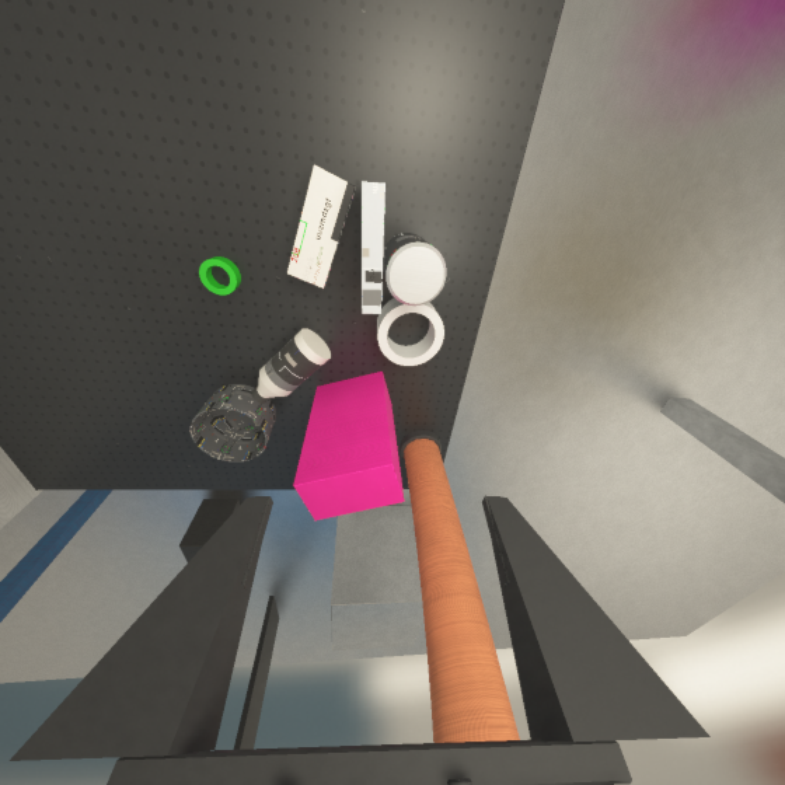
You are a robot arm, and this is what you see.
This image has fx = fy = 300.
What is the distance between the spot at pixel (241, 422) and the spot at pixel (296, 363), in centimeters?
22

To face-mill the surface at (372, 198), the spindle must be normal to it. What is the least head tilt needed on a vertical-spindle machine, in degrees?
0

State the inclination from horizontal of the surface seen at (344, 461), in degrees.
90

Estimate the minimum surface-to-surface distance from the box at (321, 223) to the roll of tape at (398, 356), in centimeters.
10

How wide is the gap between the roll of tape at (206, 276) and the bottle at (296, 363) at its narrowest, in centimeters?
10

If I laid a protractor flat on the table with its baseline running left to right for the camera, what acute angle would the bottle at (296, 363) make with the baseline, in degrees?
41

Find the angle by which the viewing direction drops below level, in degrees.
56

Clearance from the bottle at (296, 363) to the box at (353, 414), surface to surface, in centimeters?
3

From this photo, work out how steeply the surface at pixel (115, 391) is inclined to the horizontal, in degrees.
0

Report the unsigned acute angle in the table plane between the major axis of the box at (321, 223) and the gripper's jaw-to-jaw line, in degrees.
68

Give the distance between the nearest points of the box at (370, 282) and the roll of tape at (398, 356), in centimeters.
2

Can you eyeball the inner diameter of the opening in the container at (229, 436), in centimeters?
12

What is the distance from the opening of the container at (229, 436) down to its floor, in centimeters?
7

